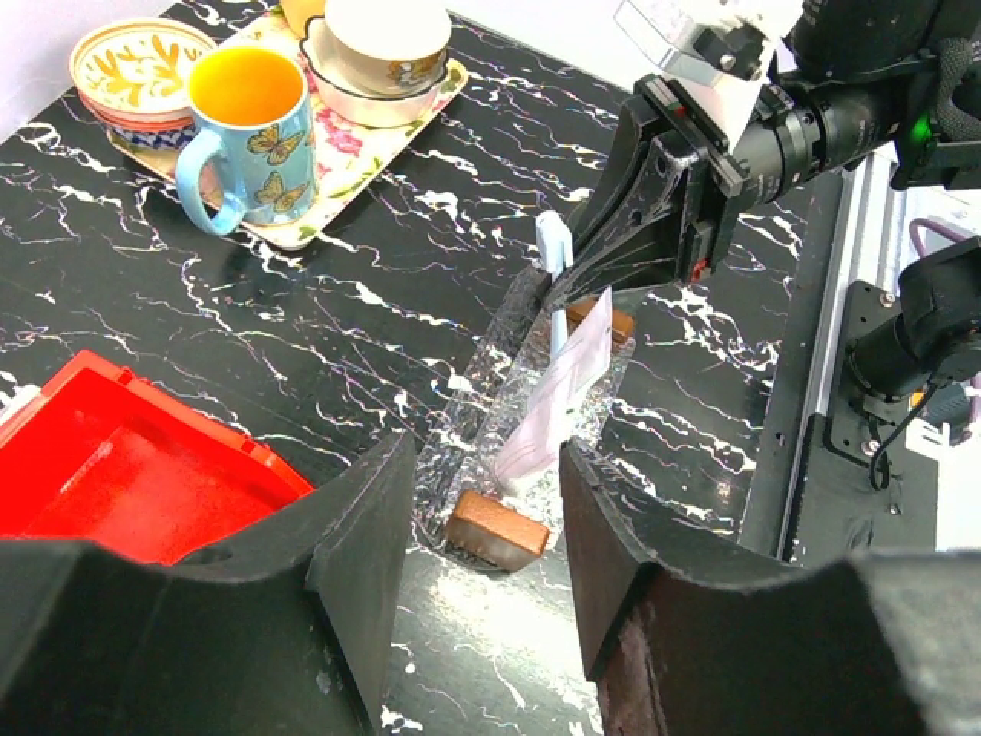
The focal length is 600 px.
Measured at the fingertips, my distance to the blue mug at (250, 98) is 17.3 in.
